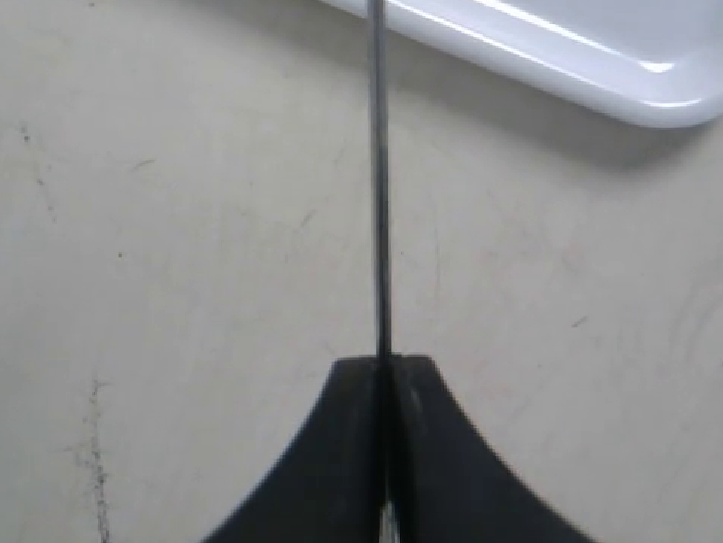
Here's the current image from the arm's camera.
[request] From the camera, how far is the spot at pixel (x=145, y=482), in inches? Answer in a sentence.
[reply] The z-distance from the camera to the spot at pixel (x=145, y=482) is 8 inches.
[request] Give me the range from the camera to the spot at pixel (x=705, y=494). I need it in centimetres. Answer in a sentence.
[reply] The spot at pixel (x=705, y=494) appears at a camera distance of 22 centimetres.
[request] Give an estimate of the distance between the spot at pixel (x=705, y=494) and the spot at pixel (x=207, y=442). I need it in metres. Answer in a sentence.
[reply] The straight-line distance between the spot at pixel (x=705, y=494) and the spot at pixel (x=207, y=442) is 0.15 metres.
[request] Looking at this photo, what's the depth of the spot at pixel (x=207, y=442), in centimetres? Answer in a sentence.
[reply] Along the camera's viewing axis, the spot at pixel (x=207, y=442) is 21 centimetres out.
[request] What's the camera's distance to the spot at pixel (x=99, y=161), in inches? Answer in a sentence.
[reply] The spot at pixel (x=99, y=161) appears at a camera distance of 8 inches.
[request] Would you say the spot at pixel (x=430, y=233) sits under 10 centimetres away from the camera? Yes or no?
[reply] no
